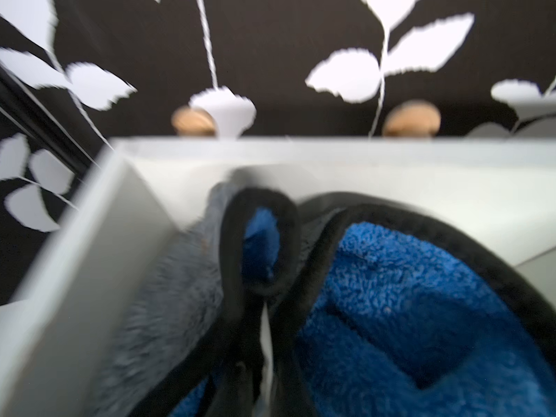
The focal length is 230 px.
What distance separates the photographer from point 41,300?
0.08 meters

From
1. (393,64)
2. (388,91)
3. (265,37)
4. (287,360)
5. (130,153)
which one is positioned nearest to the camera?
(287,360)

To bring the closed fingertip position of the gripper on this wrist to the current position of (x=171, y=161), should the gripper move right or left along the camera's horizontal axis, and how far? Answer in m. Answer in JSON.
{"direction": "left", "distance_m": 0.038}

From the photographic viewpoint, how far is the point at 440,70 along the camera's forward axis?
284 mm

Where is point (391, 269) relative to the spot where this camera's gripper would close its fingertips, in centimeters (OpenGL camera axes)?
(5.7, 2.3, -1.3)

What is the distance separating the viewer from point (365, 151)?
8.8 cm

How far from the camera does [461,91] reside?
12.00 inches

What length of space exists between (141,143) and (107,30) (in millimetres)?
261

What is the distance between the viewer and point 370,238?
109 millimetres

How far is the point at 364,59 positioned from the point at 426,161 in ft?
0.80

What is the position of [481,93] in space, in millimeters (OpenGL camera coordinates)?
(252, 135, -307)

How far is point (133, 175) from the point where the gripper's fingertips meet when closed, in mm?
85

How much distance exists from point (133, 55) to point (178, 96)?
64 mm

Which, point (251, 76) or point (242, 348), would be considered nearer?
point (242, 348)

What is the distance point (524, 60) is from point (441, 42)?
0.321ft

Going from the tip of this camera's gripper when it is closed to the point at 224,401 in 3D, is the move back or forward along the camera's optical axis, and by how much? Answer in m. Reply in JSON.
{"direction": "back", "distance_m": 0.037}

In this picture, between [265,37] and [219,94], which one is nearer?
[265,37]

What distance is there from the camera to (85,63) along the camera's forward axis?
10.98 inches

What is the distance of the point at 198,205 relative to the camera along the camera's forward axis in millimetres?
119

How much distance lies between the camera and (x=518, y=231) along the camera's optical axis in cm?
10.9

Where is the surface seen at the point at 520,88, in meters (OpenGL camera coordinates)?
(0.291, 0.136, -0.300)

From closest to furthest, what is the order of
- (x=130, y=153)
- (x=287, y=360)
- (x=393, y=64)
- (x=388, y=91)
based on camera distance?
1. (x=287, y=360)
2. (x=130, y=153)
3. (x=393, y=64)
4. (x=388, y=91)

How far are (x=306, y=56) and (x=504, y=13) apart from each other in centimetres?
18.9

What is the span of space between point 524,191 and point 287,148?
0.278 ft

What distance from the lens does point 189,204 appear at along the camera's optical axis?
0.391ft

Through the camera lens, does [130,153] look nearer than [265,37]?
Yes

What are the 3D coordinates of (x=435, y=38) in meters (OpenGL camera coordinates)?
(0.166, 0.170, -0.257)
